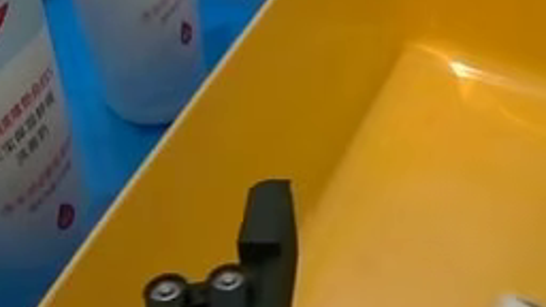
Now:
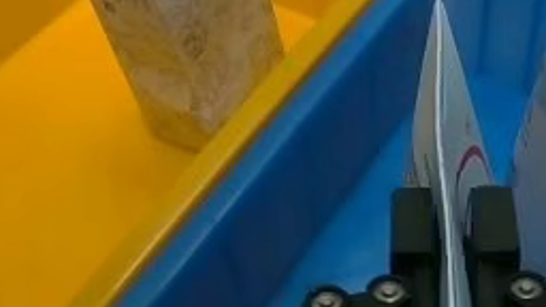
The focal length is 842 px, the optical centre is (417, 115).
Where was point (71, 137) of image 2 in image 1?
out of view
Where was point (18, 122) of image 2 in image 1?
out of view
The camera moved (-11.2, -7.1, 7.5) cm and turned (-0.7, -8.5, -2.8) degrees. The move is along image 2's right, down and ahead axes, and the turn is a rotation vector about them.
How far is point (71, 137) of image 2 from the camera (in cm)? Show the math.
Match in image 1: out of view, so can't triangulate
Depth ≈ 35.8 cm
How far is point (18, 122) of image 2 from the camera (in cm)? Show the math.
Match in image 1: out of view, so can't triangulate
Depth ≈ 36.2 cm
